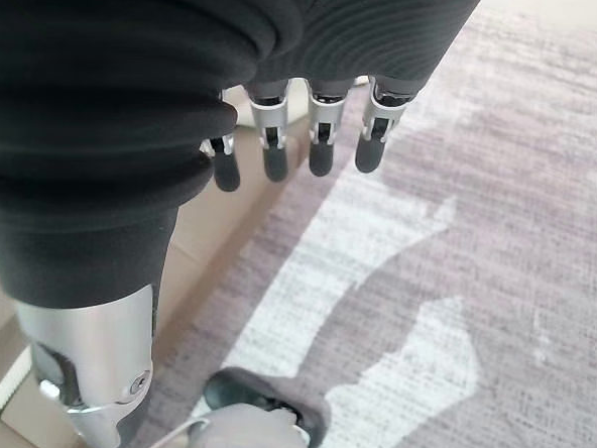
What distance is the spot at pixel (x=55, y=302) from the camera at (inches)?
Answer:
About 2.3 inches.
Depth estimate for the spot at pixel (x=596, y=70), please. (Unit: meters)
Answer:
About 0.891 meters.
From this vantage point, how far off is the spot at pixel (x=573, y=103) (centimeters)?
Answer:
About 83.2 centimeters.
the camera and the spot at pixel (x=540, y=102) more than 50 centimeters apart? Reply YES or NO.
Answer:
YES.
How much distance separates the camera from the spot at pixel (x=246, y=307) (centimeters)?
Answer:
About 58.3 centimeters.
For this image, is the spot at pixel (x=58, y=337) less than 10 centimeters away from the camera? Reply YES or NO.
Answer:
YES.
